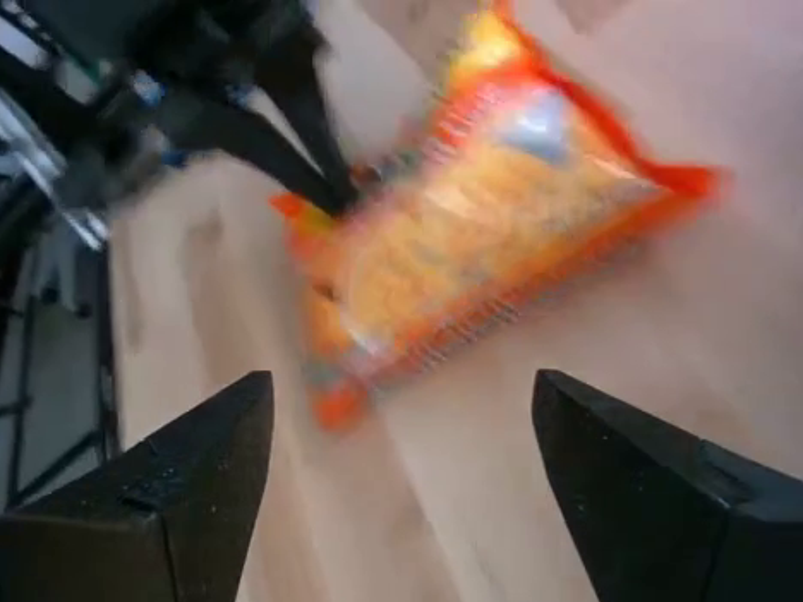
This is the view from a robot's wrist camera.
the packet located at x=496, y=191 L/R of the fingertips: right
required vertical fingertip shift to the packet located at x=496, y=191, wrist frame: 0.027 meters up
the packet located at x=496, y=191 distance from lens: 0.176 meters
